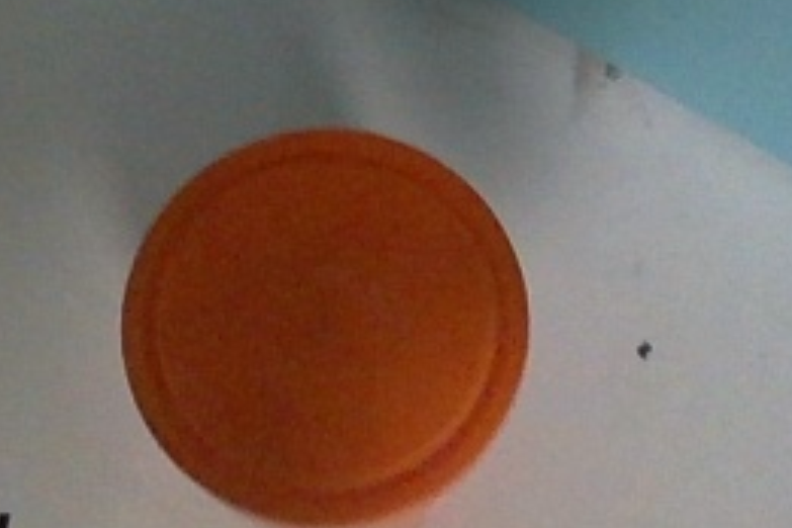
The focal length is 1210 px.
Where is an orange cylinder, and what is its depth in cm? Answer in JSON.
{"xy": [326, 323], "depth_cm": 14.2}
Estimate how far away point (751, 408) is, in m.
0.218
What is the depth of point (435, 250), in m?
0.144
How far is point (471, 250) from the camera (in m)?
0.144
